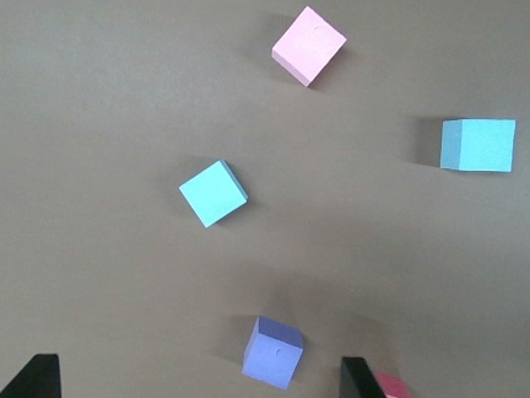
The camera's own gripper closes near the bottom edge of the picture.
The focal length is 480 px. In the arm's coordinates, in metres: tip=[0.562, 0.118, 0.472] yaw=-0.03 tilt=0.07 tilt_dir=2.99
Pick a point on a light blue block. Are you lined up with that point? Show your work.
Light blue block: at (214, 192)
Where the gripper would land: (247, 222)
Gap right in the image ≈ -0.037 m
Gap up in the image ≈ 0.044 m
Image right, in the arm's axes = (cos(yaw), sin(yaw)) = (cos(-0.03), sin(-0.03)) = (1.000, -0.030)
Image up, in the arm's axes = (-sin(yaw), cos(yaw)) = (0.030, 1.000)
Move = gap right × image right + gap up × image up = -0.037 × (1.000, -0.030) + 0.044 × (0.030, 1.000) = (-0.036, 0.045) m
Goal = tip + move = (0.562, 0.118) + (-0.036, 0.045) = (0.526, 0.163) m
Distance to move = √((-0.036)² + 0.045²) = 0.058 m
Lined up (within 0.02 m)? 0.058 ≥ 0.02, so no
